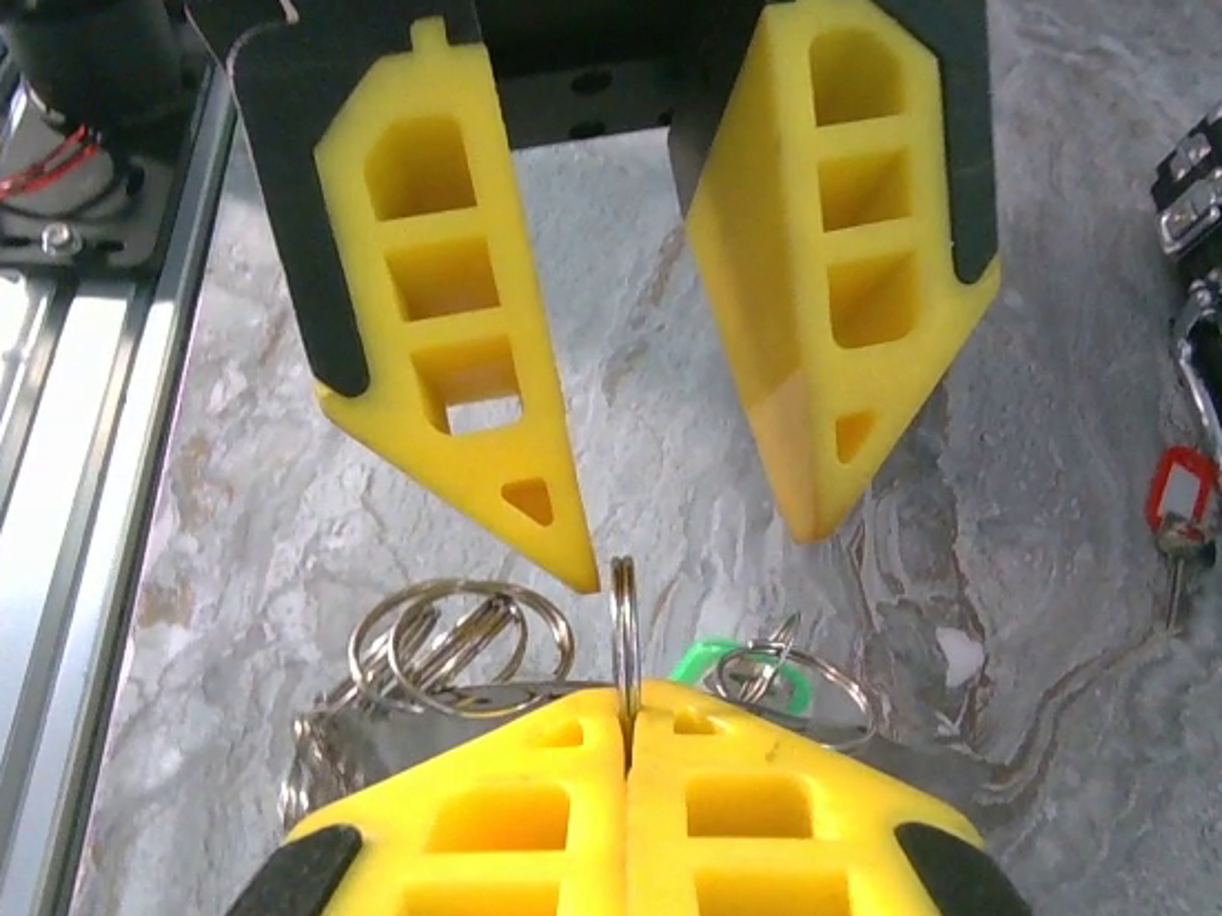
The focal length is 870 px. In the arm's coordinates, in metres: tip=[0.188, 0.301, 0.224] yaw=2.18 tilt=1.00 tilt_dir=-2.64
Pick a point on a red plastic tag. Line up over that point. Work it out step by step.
Red plastic tag: at (1183, 484)
Where the gripper would land: (513, 860)
Gap right in the image ≈ 0.277 m
Gap up in the image ≈ 0.141 m
Image right, in the arm's axes = (cos(yaw), sin(yaw)) = (cos(2.18), sin(2.18)) = (-0.572, 0.820)
Image up, in the arm's axes = (-sin(yaw), cos(yaw)) = (-0.820, -0.572)
Move = gap right · image right + gap up · image up = 0.277 · (-0.572, 0.820) + 0.141 · (-0.820, -0.572) = (-0.274, 0.146) m
Goal = tip + move = (0.188, 0.301) + (-0.274, 0.146) = (-0.086, 0.447) m
Length of the move = √((-0.274)² + 0.146²) = 0.310 m
Lined up already (within 0.02 m)? 0.310 ≥ 0.02, so no
